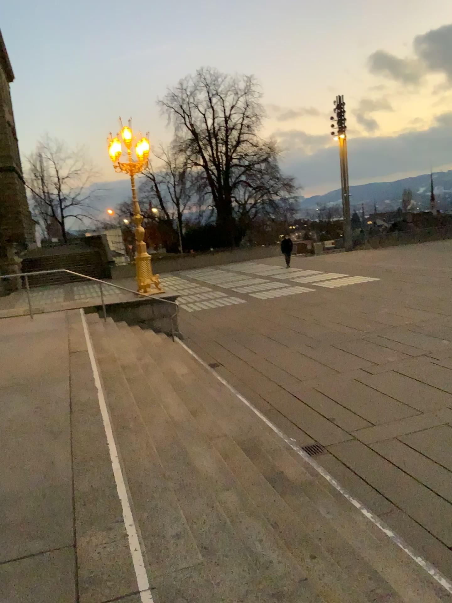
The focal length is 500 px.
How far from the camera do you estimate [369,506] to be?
14.9 ft

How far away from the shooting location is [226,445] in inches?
192

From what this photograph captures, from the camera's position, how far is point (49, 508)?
10.1 feet

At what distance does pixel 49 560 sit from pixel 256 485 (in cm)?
202

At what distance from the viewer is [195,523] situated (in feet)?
10.6

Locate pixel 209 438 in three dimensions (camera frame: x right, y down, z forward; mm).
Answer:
(-151, 1399, 4895)

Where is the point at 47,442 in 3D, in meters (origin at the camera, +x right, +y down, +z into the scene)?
(-1.43, 1.19, 4.03)

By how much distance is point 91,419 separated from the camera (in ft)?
14.5

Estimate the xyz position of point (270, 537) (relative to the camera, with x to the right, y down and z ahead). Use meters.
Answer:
(0.31, 1.63, 3.37)

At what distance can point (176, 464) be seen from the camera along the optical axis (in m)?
4.02

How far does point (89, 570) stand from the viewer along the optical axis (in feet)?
8.12

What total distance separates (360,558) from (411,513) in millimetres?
1275

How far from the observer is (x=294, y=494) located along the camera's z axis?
4.29 metres

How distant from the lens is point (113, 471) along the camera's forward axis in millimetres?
3520
